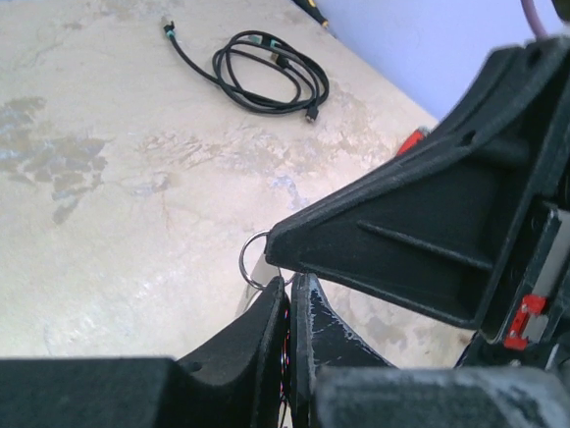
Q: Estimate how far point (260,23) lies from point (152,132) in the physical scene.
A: 339 mm
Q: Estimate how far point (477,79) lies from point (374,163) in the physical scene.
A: 436 mm
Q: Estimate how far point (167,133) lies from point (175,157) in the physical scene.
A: 38 mm
